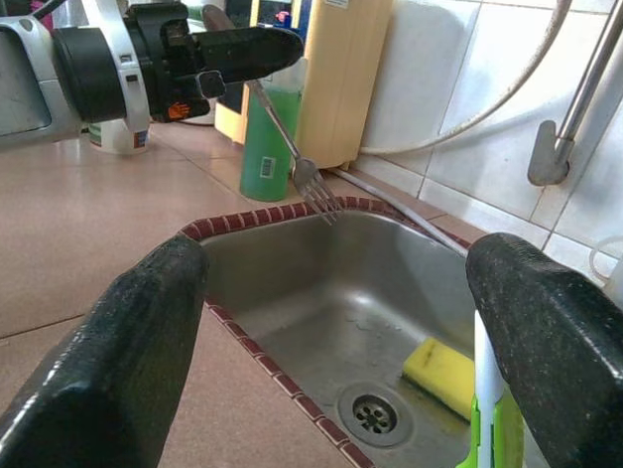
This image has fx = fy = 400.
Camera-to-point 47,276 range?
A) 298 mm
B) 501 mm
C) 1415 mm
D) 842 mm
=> A) 298 mm
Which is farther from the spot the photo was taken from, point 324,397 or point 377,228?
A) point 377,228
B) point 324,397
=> A) point 377,228
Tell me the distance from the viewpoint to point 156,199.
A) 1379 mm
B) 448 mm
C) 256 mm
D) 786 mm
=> B) 448 mm
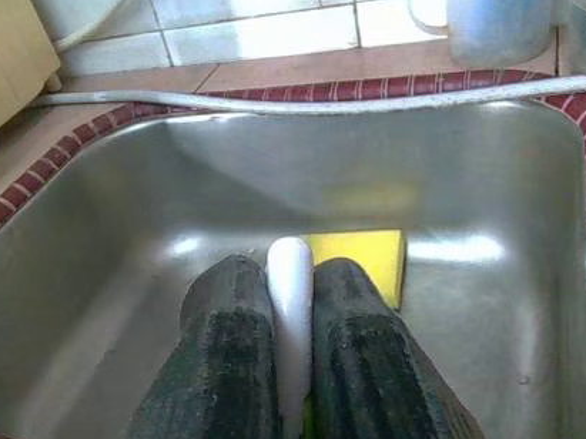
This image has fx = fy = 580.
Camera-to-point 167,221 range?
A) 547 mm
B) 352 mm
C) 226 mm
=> A) 547 mm
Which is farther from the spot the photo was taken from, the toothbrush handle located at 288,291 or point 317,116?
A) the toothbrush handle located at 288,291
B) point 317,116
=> B) point 317,116
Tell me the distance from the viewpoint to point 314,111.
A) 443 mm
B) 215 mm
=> A) 443 mm
